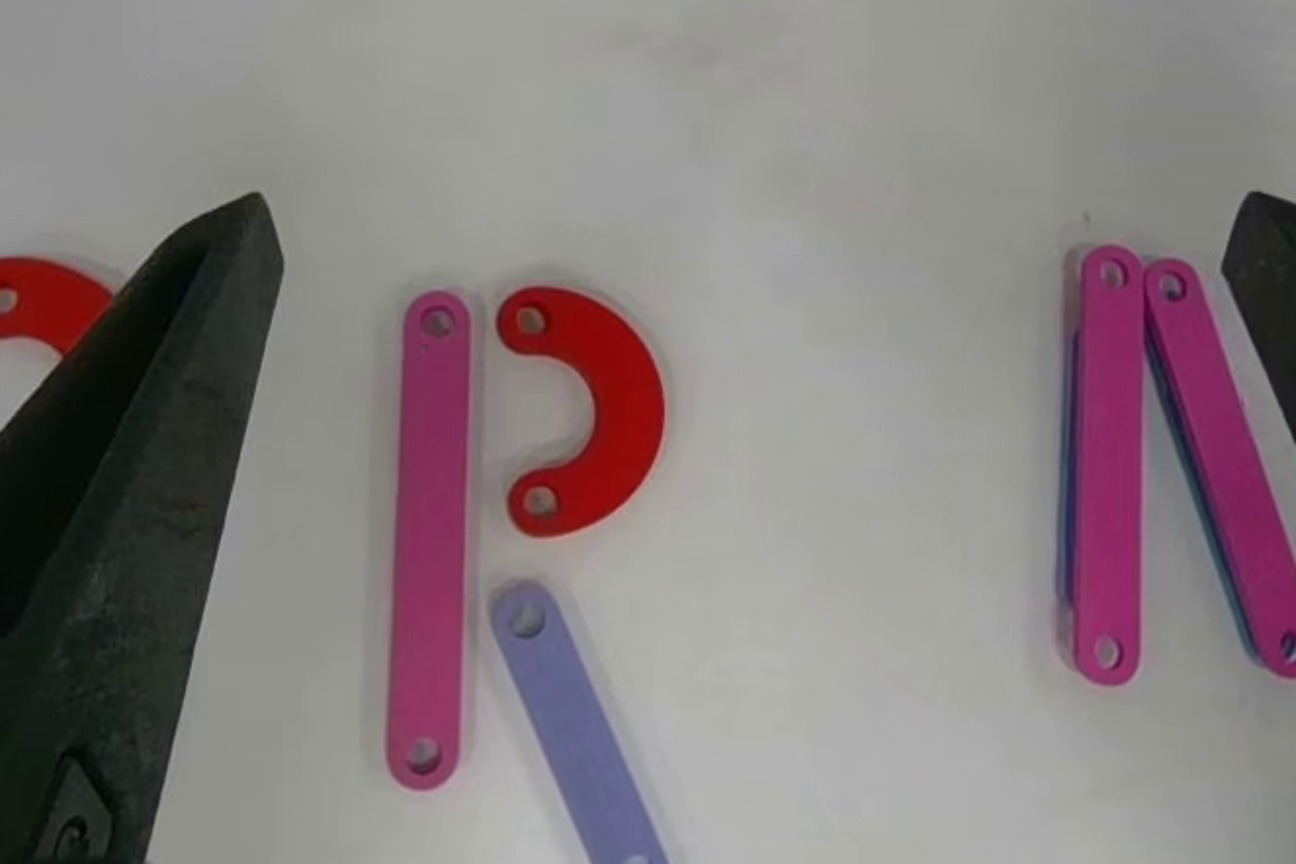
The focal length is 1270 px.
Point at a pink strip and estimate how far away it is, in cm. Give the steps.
Position in the image: (438, 339)
Edge pixels: (421, 789), (442, 293)
Span in the image = sqrt((442 - 421)^2 + (789 - 293)^2) = 496 px
Physical span ≈ 12.9 cm
Depth = focal length * physical span / span in the image = 1270 * 12.9 / 496 = 33.0 cm
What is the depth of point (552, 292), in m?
0.36
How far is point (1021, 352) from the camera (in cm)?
38.6
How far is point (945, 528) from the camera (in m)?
0.37
